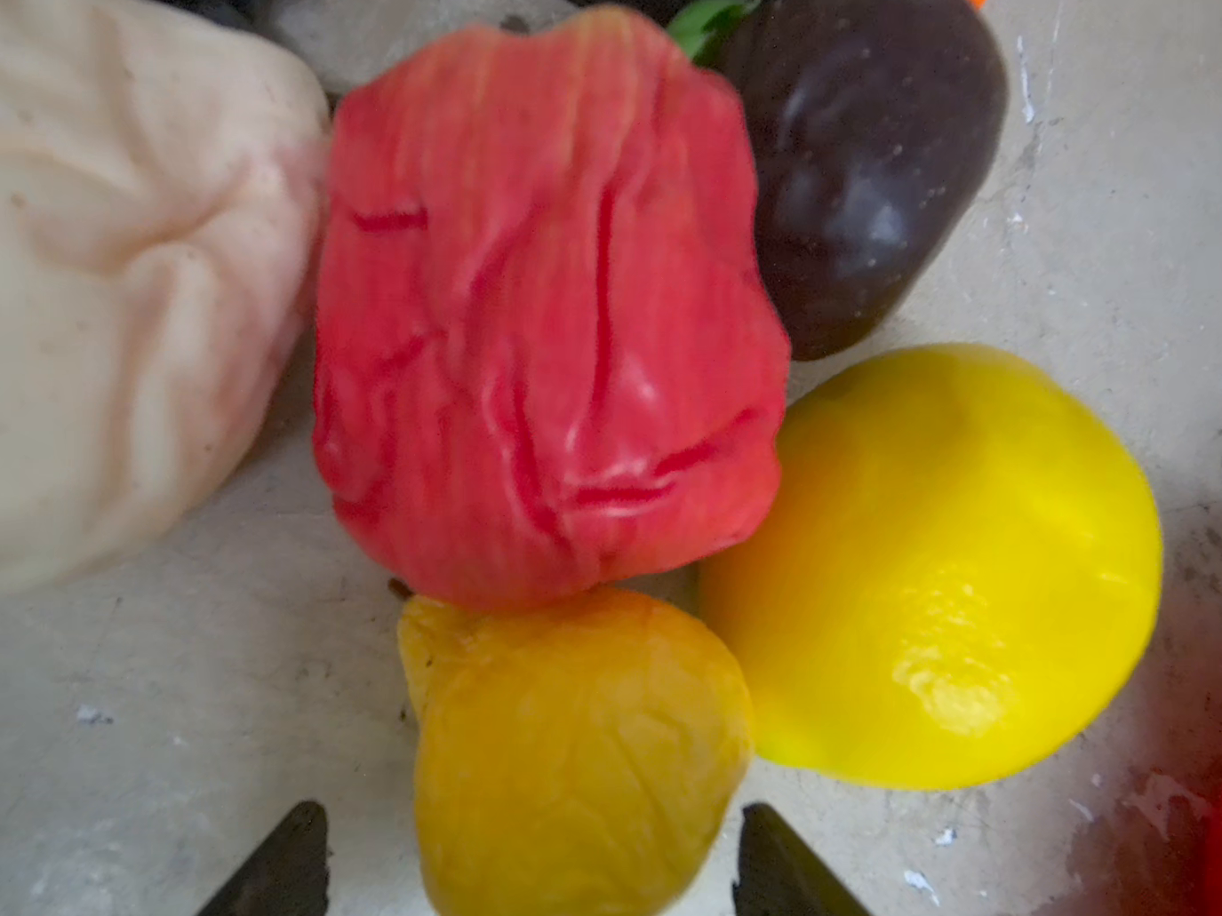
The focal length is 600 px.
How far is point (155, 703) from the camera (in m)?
0.105
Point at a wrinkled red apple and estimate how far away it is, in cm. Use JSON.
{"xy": [542, 307], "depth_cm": 5.9}
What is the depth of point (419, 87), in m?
0.064
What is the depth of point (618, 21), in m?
0.062
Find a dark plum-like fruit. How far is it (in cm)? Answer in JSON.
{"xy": [866, 161], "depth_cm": 9.1}
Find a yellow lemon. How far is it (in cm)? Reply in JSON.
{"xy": [948, 568], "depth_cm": 8.8}
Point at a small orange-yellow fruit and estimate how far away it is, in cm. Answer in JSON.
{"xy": [571, 769], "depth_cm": 7.1}
